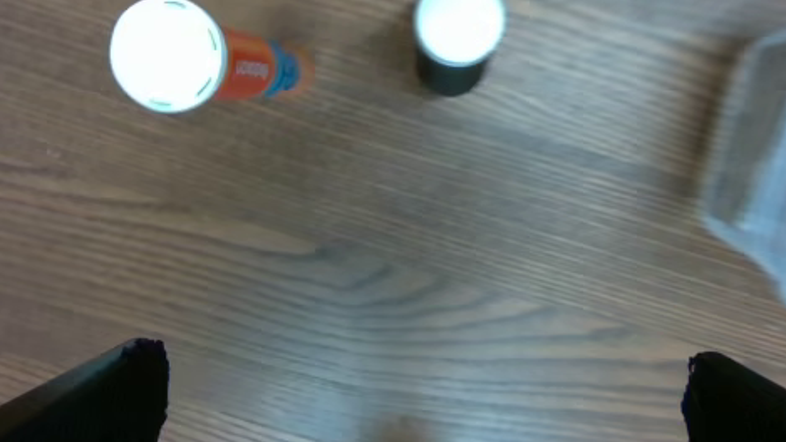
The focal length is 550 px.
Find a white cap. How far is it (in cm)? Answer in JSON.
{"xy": [166, 41], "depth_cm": 16.2}
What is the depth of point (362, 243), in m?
0.31
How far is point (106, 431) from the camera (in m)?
0.08
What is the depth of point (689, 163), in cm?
29.6
